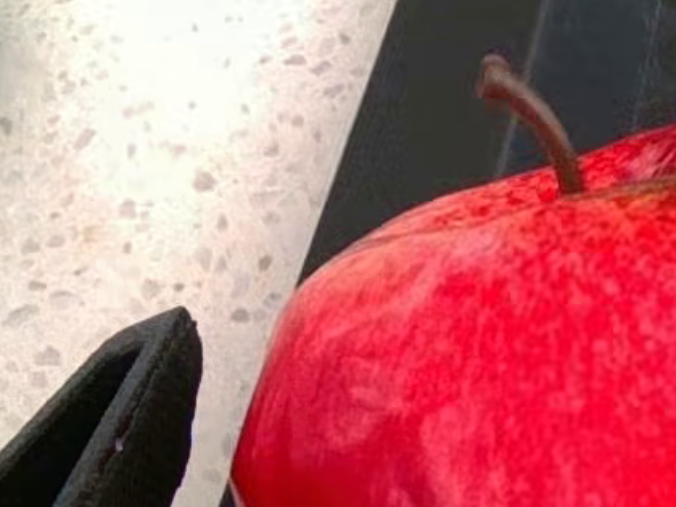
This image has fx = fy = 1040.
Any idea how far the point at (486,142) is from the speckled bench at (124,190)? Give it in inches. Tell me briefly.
Approximately 4.0 inches.
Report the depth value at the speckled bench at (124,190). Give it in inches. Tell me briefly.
That's 9.4 inches.
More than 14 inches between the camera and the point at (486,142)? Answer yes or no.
No
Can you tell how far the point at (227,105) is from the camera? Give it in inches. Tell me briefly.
The camera is 9.6 inches from the point at (227,105).
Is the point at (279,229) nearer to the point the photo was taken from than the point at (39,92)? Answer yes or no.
Yes
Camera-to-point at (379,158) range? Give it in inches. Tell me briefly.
It's about 6.6 inches away.
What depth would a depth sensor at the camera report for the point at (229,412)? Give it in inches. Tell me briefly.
8.1 inches, roughly.
